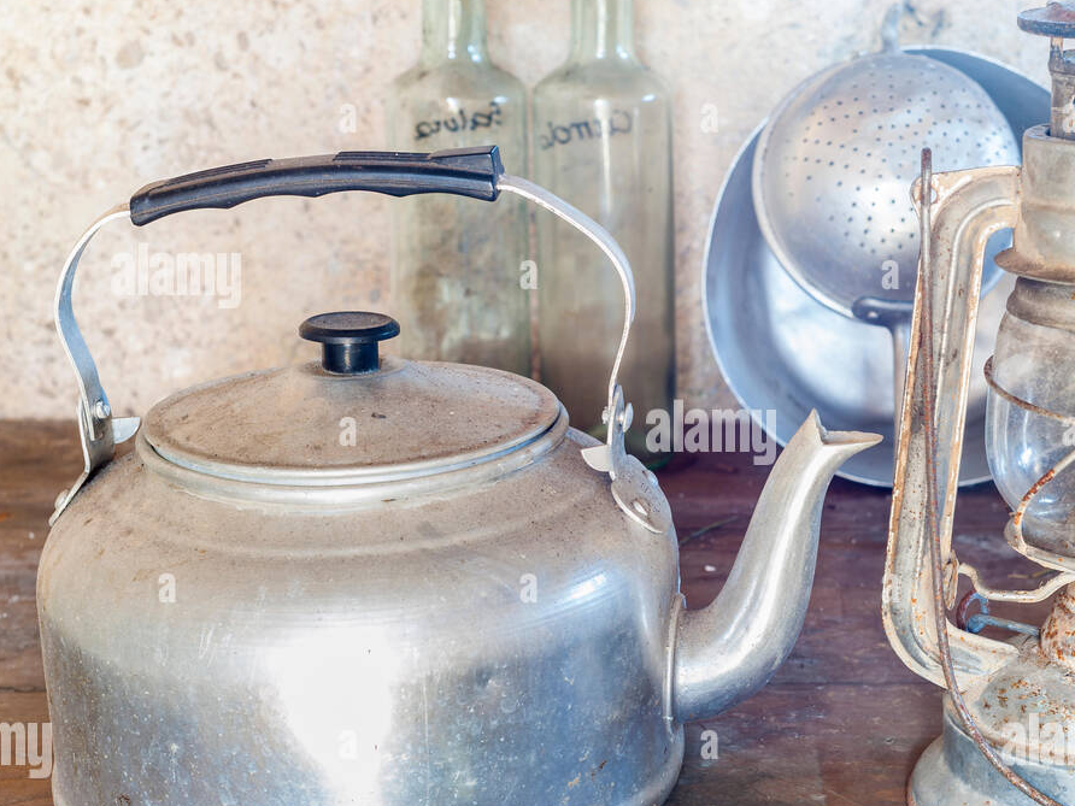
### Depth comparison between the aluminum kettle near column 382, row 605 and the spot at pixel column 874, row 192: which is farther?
spot at pixel column 874, row 192

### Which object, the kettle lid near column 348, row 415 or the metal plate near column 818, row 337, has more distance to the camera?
metal plate

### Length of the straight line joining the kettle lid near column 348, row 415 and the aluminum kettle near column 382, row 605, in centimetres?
6.6

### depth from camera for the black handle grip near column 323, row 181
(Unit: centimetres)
75.0

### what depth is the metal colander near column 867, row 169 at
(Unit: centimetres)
102.6

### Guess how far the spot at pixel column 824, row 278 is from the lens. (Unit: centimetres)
105.8

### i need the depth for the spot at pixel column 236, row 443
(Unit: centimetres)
73.9

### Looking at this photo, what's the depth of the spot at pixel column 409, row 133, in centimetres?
107.4

